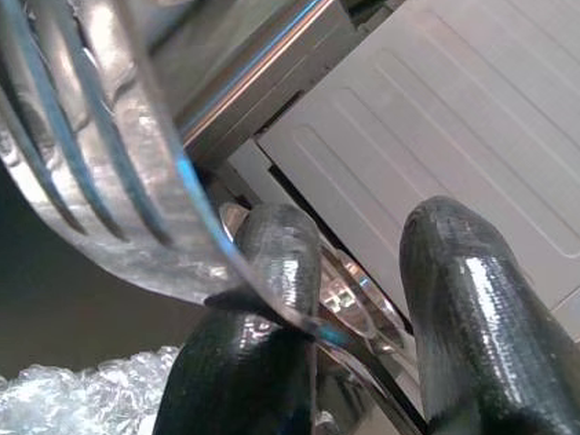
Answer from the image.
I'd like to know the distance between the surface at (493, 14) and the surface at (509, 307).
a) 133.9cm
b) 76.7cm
b)
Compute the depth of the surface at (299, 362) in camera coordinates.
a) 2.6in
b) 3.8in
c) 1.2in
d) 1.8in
a)
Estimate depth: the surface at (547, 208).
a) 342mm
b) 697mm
b)
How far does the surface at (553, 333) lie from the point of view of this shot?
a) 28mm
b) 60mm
b)
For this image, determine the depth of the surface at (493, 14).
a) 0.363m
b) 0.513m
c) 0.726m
c)
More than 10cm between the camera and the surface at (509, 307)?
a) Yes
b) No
b)
